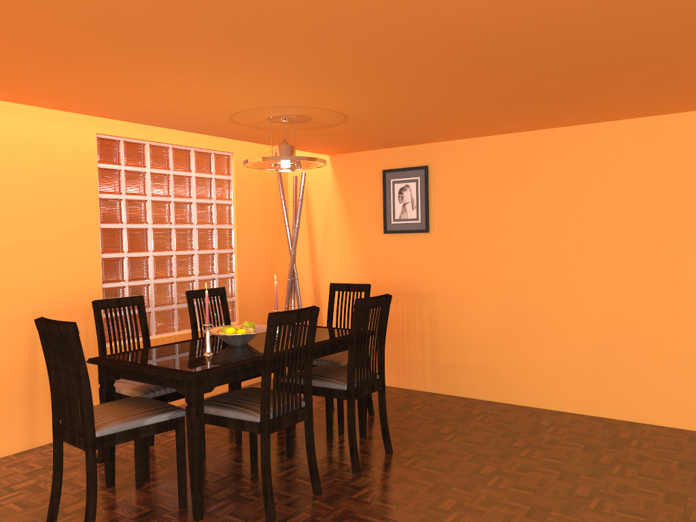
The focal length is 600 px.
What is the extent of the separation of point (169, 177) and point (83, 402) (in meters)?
2.07

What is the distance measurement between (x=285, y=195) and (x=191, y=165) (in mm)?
956

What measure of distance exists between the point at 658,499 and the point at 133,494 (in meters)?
2.18

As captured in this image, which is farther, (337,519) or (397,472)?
(397,472)

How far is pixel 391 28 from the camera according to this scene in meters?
1.84

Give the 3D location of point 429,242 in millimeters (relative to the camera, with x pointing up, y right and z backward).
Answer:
(124, 558, -4141)

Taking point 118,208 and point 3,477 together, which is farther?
point 118,208

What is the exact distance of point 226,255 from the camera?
14.2ft

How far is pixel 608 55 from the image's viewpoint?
217cm

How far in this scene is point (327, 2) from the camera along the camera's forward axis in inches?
64.1

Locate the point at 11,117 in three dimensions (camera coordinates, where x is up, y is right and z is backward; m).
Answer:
(0.74, -1.73, -3.10)

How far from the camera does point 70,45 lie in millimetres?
1933

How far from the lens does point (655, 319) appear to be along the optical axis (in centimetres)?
335

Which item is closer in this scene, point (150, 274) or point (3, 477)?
point (3, 477)

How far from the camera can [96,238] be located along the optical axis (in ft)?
11.4

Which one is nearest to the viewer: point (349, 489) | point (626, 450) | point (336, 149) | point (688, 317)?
point (349, 489)

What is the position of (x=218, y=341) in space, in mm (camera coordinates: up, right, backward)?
(-402, -647, -3010)

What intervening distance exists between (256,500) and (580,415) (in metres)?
2.06

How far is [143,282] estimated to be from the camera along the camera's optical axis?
12.4ft

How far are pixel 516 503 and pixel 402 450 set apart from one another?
0.74 metres

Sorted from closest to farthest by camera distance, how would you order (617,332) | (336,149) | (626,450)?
(626,450) < (617,332) < (336,149)

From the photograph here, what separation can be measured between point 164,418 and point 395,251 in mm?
2307

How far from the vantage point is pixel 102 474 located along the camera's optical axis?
282cm
